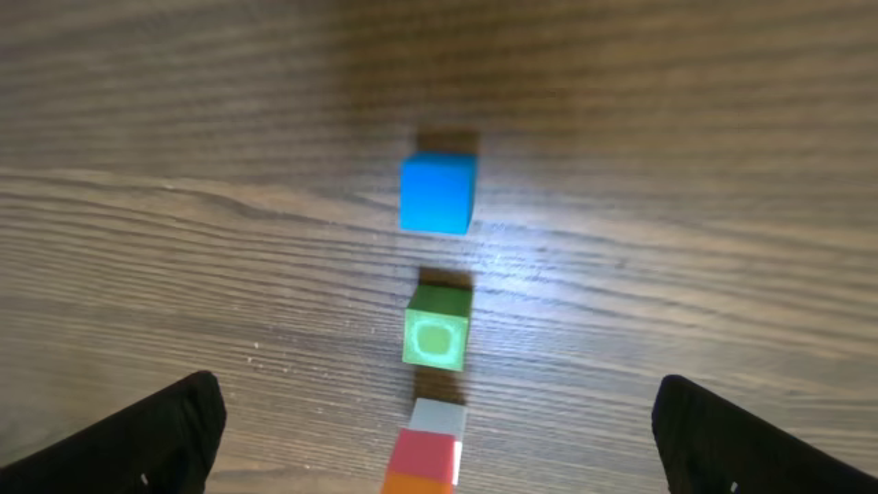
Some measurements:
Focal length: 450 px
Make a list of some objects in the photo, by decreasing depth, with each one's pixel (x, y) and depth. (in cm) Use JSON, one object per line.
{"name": "green cube", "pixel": [436, 319], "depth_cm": 18.6}
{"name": "blue cube", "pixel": [438, 188], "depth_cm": 16.9}

